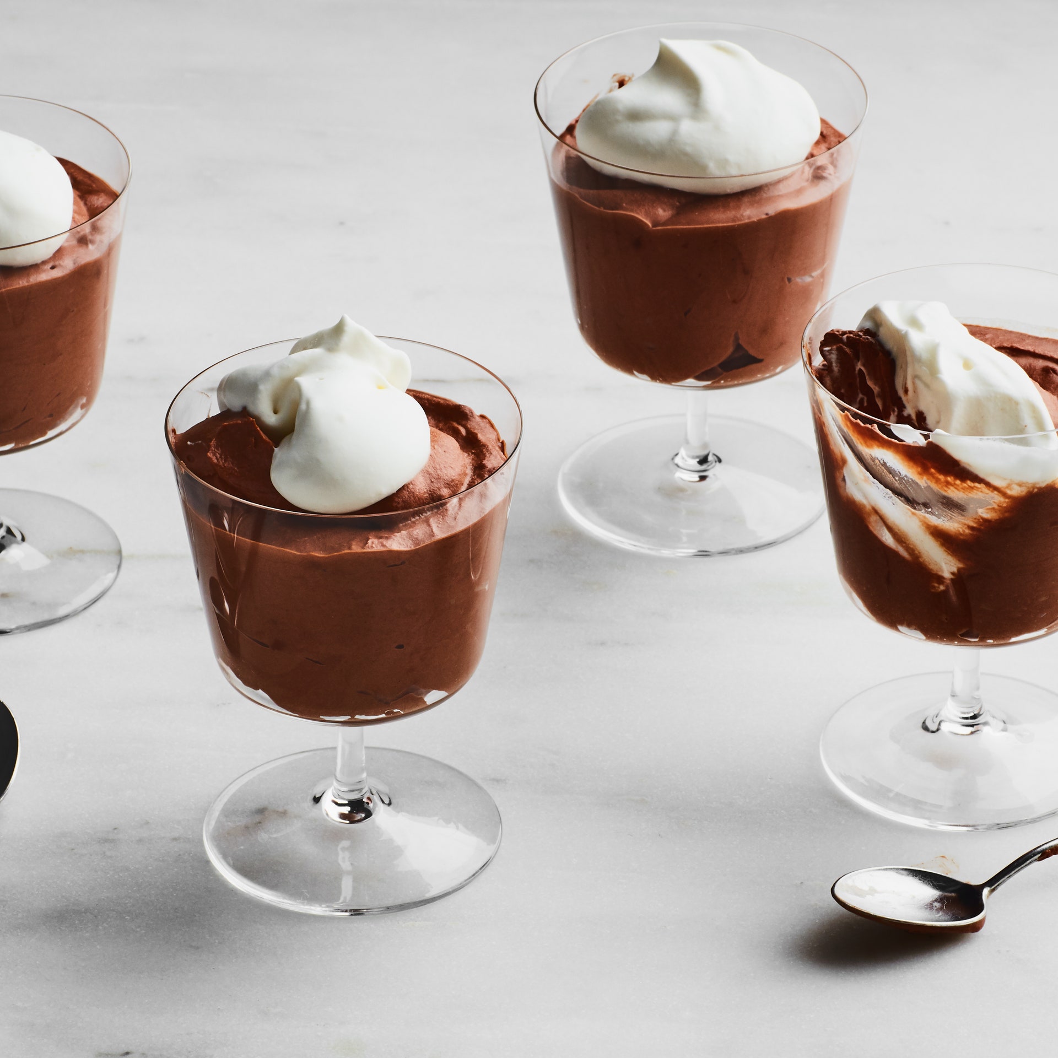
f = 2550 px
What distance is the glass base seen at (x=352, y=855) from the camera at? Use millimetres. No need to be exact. Measured from the camera, the glass base seen at (x=352, y=855) is 628 mm away.
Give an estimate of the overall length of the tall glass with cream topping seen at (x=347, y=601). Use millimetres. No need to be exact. A ruler laid along the tall glass with cream topping seen at (x=347, y=601) would read about 134 mm.
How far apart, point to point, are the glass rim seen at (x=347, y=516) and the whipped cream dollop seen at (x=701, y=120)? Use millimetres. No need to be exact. Measured in 3D, the distance from the glass rim seen at (x=347, y=516) to the whipped cream dollop seen at (x=701, y=120) is 193 mm.
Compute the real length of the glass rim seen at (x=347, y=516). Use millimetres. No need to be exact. The object referred to as the glass rim seen at (x=347, y=516) is roughly 76 mm long.
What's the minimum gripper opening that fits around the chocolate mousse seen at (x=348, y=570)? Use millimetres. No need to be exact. The chocolate mousse seen at (x=348, y=570) is approximately 76 mm in width.
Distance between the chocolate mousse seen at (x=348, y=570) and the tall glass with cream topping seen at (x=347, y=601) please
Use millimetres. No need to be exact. The vector from the chocolate mousse seen at (x=348, y=570) to the tall glass with cream topping seen at (x=347, y=601) has a length of 9 mm.
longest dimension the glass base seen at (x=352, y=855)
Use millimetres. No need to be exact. The span of the glass base seen at (x=352, y=855) along its longest direction is 73 mm.
